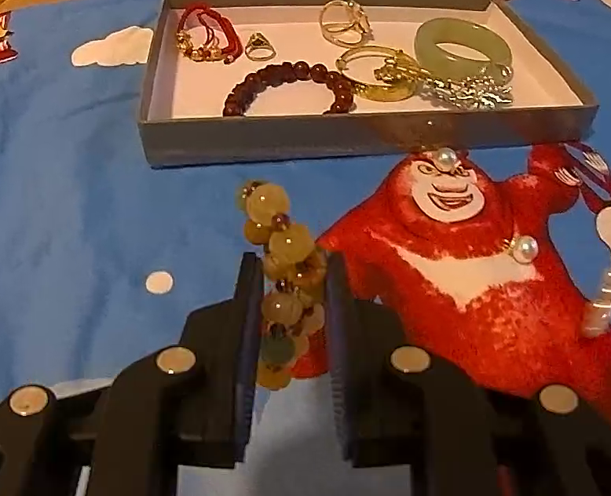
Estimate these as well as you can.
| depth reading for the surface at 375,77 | 32.1 cm |
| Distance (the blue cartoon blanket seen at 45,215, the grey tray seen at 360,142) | 17.6 cm |
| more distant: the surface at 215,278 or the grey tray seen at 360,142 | the grey tray seen at 360,142 |
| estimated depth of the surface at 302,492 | 16.4 cm |
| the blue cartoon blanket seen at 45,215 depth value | 22.9 cm |
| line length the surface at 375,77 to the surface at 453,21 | 9.8 cm |
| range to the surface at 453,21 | 34.8 cm |
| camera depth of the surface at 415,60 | 32.8 cm |
